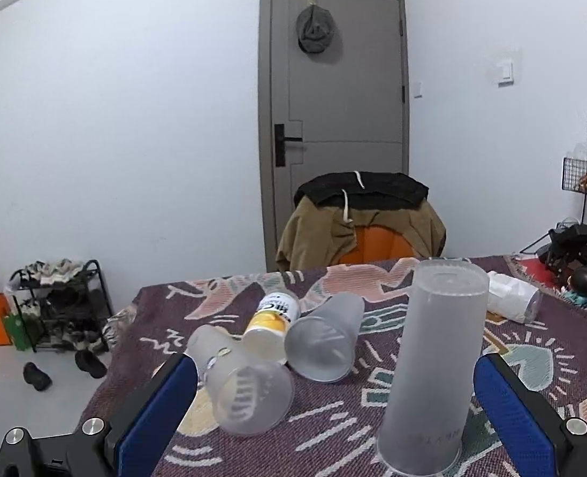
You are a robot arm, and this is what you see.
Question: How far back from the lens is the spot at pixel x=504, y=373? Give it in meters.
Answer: 0.081

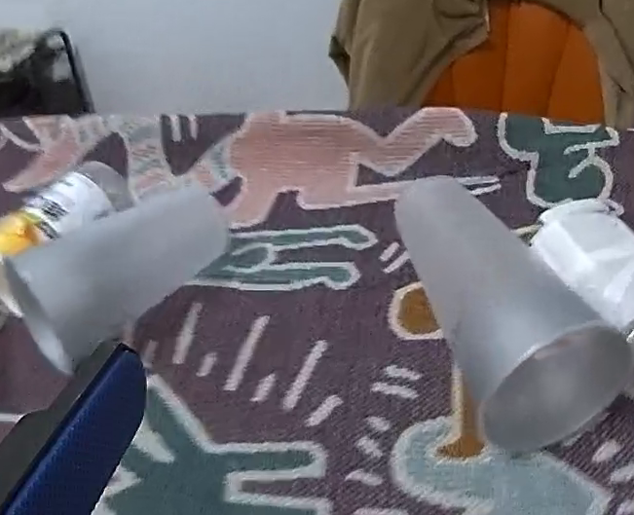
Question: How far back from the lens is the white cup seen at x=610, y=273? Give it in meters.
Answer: 0.299

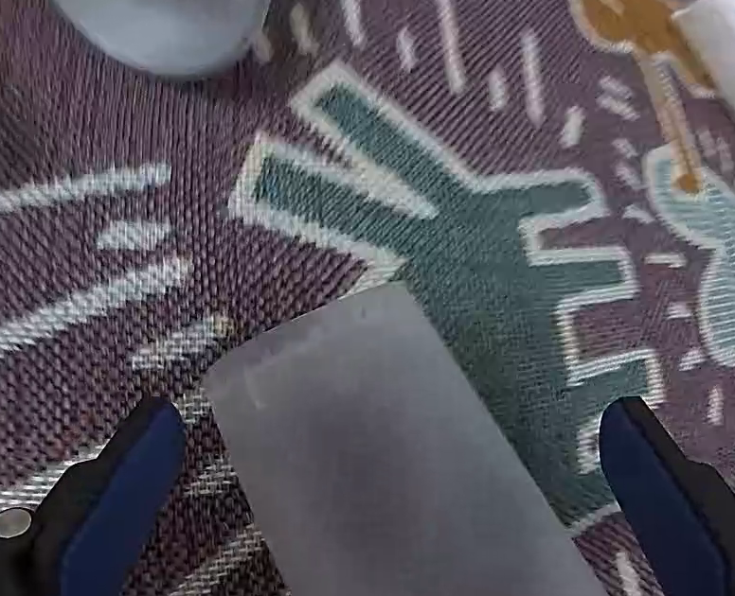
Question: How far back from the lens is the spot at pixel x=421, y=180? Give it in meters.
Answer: 0.198

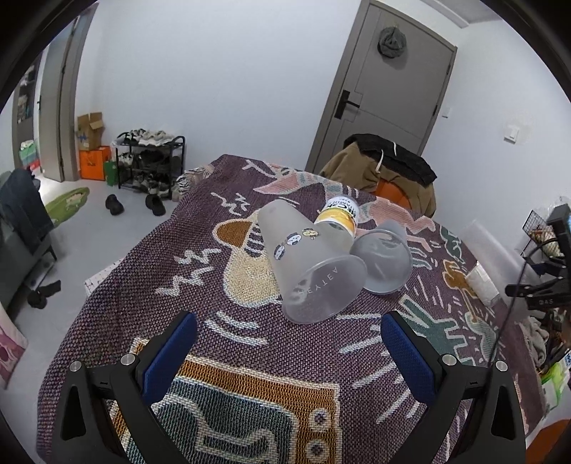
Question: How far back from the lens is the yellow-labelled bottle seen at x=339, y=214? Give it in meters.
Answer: 0.294

